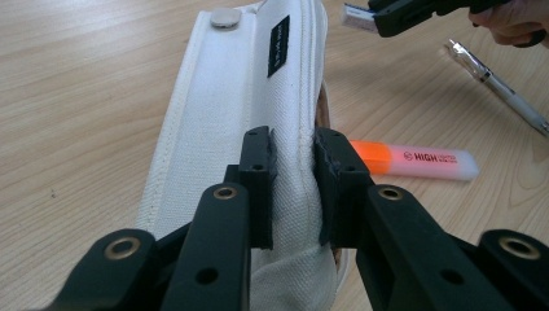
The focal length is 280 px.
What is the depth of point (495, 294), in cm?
4.7
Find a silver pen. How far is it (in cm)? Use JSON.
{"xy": [481, 73], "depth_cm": 30.9}
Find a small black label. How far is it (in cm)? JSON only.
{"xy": [281, 30], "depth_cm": 16.9}
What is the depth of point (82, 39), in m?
0.230
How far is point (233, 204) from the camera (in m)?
0.072
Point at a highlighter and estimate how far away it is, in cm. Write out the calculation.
Location: (414, 161)
Edges: (412, 174), (415, 146)
Apparent span = √((415 - 412)² + (174 - 146)²) = 28 px
Real span ≈ 2.3 cm
Depth = focal length × real span / apparent span = 280 × 2.3 / 28 = 23.0 cm
